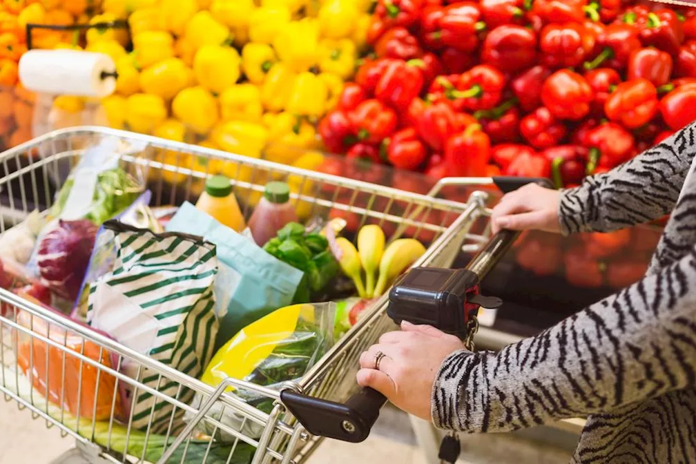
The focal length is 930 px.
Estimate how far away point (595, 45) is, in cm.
200.6
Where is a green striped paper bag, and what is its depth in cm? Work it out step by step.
Location: (159, 314)
Edges: (155, 234), (162, 432)
Span in pixels = sqrt((162 - 155)^2 + (432 - 234)^2) = 198 px
True span: about 25.4 cm
Distance from the camera = focal length * true span / span in pixels = 930 * 25.4 / 198 = 119.3 cm
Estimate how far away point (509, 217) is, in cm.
127.1
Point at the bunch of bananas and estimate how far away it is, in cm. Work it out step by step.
Location: (376, 259)
Edges: (341, 267), (426, 249)
Span in pixels = sqrt((426 - 341)^2 + (267 - 249)^2) = 87 px
True span: about 13.0 cm
Distance from the camera = focal length * true span / span in pixels = 930 * 13.0 / 87 = 139.0 cm
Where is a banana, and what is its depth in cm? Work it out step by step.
Location: (370, 252)
Edges: (369, 294), (371, 224)
Span in pixels = sqrt((371 - 369)^2 + (294 - 224)^2) = 70 px
True span: about 10.7 cm
Distance from the camera = focal length * true span / span in pixels = 930 * 10.7 / 70 = 142.2 cm
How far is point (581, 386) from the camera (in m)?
0.872
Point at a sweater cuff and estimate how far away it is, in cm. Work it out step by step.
Location: (453, 391)
Edges: (445, 429), (462, 350)
Span in pixels = sqrt((462 - 445)^2 + (429 - 350)^2) = 81 px
True span: about 8.1 cm
Distance from the camera = focal length * true span / span in pixels = 930 * 8.1 / 81 = 93.0 cm
